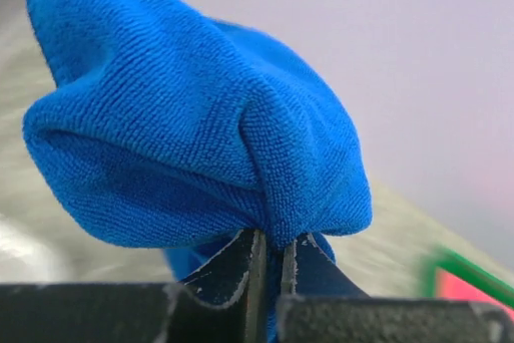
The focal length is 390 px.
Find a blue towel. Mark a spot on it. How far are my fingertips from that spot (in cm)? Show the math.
Where the fingertips would meet: at (282, 217), depth ≈ 14.9 cm
Blue towel: at (184, 130), depth ≈ 10.8 cm
Forward = object depth − fingertip depth = 10.8 − 14.9 = -4.1 cm
Right of the fingertips ≈ -2.5 cm
Down from the fingertips ≈ -2.9 cm
Straight-line distance = √(forward² + right² + down²) = √((-4.1)² + (-2.5)² + (-2.9)²) = 5.6 cm
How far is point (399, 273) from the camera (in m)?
0.752
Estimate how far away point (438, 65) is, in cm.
53.8
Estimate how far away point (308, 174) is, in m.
0.117
